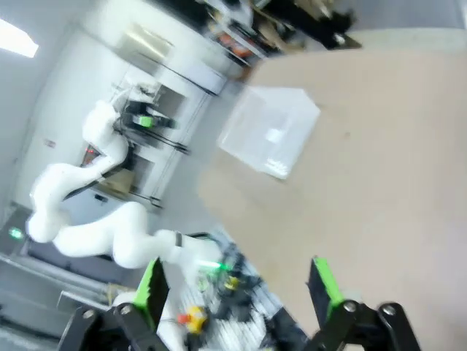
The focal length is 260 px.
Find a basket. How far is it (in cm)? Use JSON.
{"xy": [271, 129], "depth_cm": 72.9}
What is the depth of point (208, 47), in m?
3.666
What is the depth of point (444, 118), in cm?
32.5
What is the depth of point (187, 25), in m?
3.434
